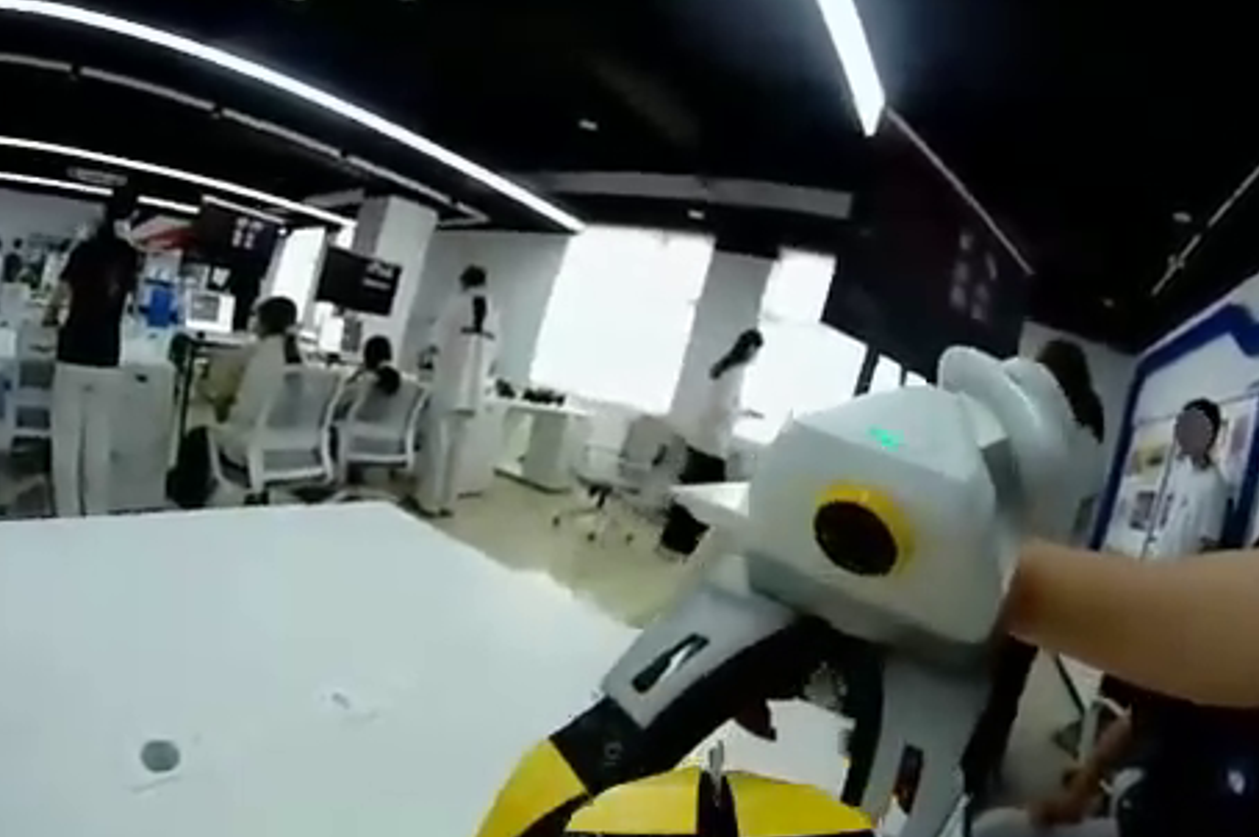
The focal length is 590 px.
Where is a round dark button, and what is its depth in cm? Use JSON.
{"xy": [855, 539], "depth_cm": 13.7}
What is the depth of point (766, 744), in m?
0.660
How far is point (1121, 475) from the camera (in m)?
3.506
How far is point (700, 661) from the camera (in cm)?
16.5
